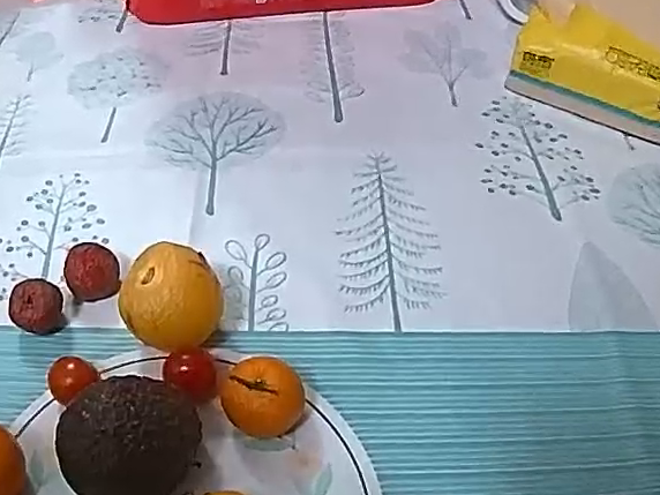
**Which side of the frame should the arm head for if it wants to avoid the yellow tissue pack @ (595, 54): right or left?**
left

**Sorting the image centre and the yellow tissue pack by x descending, which comes first, the centre or the object?**
the object

